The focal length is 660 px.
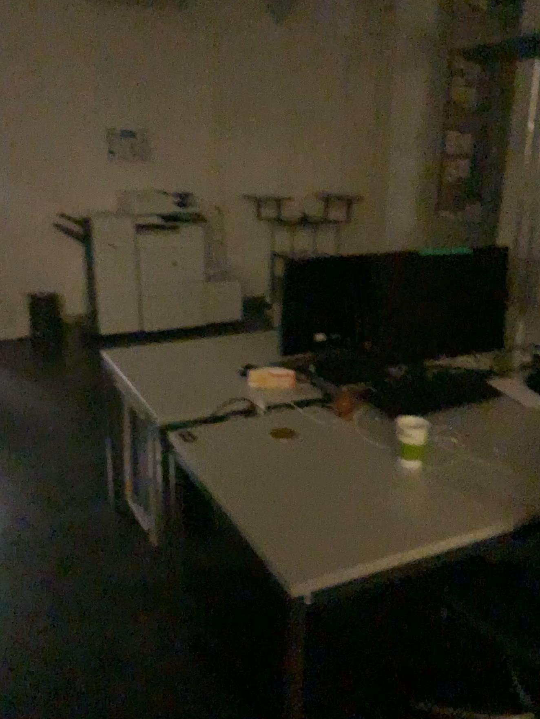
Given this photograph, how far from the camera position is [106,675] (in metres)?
2.03

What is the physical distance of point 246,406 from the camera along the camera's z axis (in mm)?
2180

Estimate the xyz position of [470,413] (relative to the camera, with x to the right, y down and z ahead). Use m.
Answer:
(0.65, 0.17, 2.13)

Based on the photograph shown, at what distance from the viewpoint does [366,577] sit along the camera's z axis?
54.0 inches

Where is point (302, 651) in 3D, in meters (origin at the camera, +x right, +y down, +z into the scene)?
(0.10, 0.89, 2.02)

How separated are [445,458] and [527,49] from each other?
1.49m

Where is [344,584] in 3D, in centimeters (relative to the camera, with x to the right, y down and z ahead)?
(16, 49, 146)

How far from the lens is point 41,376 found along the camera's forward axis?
15.6ft

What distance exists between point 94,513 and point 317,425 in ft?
4.39

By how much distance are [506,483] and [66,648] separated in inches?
57.6

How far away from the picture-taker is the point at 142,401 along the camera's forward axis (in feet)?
7.80

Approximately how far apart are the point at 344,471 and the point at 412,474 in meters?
0.18

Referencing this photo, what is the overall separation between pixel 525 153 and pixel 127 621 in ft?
10.1

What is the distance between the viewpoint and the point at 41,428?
3732mm

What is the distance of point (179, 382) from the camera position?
243cm

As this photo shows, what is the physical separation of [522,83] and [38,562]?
134 inches

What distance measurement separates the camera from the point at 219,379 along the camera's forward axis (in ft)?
7.92

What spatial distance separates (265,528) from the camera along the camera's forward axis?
149cm
